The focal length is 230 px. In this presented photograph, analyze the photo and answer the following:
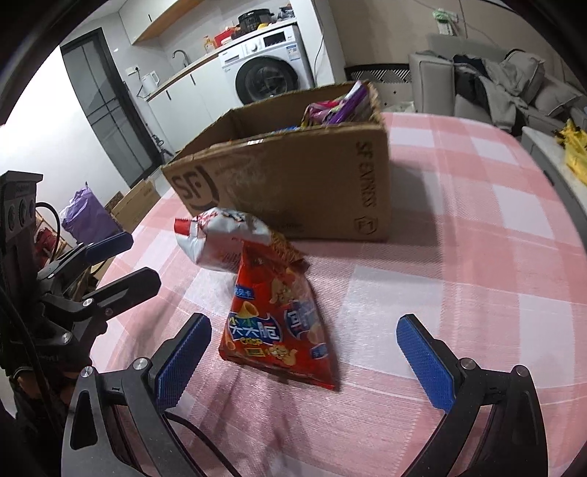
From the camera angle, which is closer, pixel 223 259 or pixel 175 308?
pixel 223 259

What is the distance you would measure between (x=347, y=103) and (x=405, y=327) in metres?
0.170

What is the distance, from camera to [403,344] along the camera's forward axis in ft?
0.356

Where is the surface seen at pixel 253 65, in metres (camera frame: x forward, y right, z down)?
(1.300, -0.404, -1.517)

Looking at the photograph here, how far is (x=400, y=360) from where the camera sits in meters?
0.147

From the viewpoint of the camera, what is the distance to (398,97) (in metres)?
1.691

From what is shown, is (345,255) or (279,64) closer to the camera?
(345,255)

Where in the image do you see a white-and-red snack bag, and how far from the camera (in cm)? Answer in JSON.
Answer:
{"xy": [220, 238], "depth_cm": 16.4}

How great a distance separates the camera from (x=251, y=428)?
137 millimetres

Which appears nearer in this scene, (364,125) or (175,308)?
(364,125)

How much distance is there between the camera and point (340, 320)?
182mm

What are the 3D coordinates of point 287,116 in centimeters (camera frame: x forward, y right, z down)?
(29.5, -2.5, -20.8)

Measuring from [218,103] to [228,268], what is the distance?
2328mm

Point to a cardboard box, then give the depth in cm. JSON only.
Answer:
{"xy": [300, 183], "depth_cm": 18.4}

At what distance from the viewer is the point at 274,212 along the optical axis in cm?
22.4

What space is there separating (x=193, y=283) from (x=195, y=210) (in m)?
0.091

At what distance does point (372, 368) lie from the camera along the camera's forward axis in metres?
0.149

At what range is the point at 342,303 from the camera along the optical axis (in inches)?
7.50

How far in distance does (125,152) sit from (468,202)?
3191 mm

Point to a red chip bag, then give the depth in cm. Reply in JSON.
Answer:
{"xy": [279, 322], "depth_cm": 14.5}
